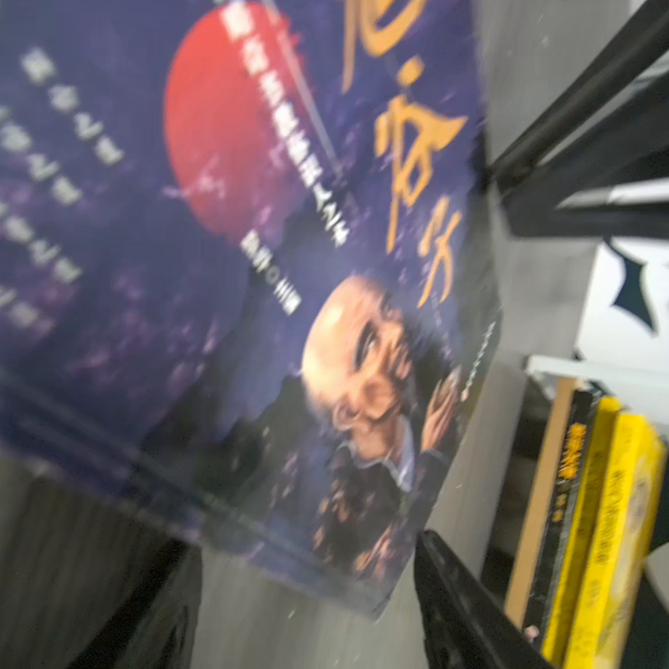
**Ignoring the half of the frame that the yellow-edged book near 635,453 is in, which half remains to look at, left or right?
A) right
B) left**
B

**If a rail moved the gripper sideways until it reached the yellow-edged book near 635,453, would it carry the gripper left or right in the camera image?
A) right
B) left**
A

